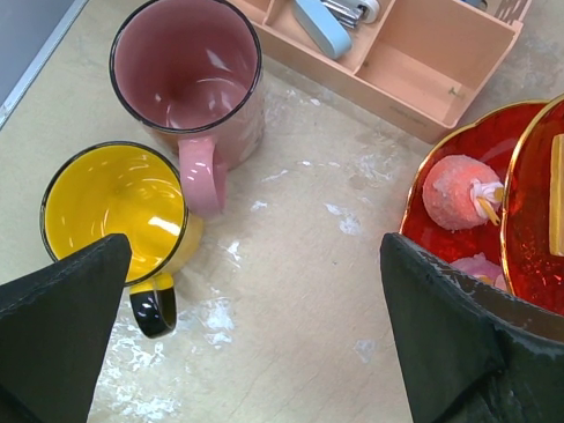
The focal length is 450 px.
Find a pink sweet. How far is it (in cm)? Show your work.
Location: (446, 193)
Endpoints: (447, 229), (468, 157)
Apparent size = √((468 - 447)² + (229 - 157)²) = 75 px
True size ≈ 5.3 cm
Depth = focal length · true size / apparent size = 450 · 5.3 / 75 = 31.8 cm
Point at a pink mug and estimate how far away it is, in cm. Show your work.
Location: (186, 54)
Endpoints: (147, 2), (246, 158)
Apparent size = √((246 - 147)² + (158 - 2)²) = 185 px
True size ≈ 12.9 cm
Depth = focal length · true size / apparent size = 450 · 12.9 / 185 = 31.4 cm
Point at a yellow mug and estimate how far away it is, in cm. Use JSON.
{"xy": [117, 187], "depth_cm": 33.0}
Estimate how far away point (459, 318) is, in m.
0.086
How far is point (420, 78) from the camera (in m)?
0.380
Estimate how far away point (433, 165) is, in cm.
32.7
